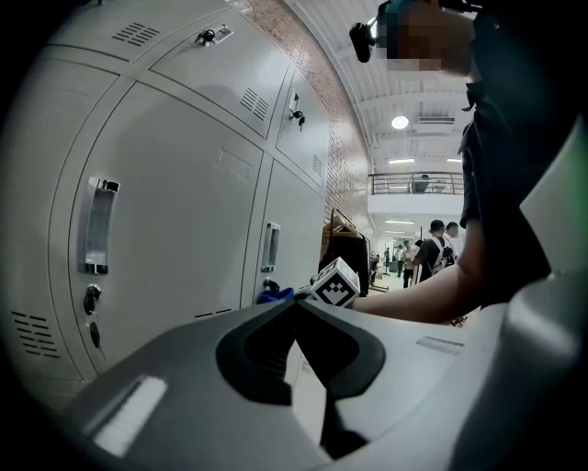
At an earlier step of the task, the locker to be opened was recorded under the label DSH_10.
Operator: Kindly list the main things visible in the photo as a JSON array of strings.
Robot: ["grey lockers", "locker handles", "keys in locks", "black gripper jaws", "black-and-white patterned cube", "people", "brick wall", "ceiling lights", "railing"]
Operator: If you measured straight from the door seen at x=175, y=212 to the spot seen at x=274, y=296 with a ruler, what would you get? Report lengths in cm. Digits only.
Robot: 23.3
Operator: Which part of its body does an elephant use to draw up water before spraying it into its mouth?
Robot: Its trunk.
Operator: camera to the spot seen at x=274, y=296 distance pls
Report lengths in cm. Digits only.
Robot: 27.5
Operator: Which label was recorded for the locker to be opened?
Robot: The locker was recorded under the label DSH_10.
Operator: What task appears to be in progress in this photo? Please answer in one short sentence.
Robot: A person appears to be handling or positioning a cube with a black-and-white pattern near a gripper, beside some metal lockers.
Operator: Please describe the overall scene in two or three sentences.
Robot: The wide-angle view shows a row of grey metal lockers on the left, with a gripper at the bottom and a patterned cube just beyond it. A person in a dark short-sleeved top stands on the right with an arm extended. In the background, other people are visible in a bright indoor space with a white ceiling, a brick wall and an upper level with a railing.
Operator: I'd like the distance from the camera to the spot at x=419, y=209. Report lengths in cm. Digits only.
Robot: 341.2
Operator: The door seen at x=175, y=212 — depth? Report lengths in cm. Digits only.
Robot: 14.9
